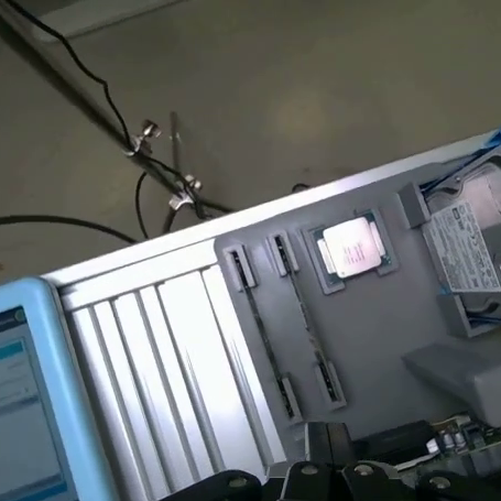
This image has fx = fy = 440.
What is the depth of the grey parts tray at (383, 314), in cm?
36.4
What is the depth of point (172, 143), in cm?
123.9
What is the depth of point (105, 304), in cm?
36.0
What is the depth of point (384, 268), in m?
0.350
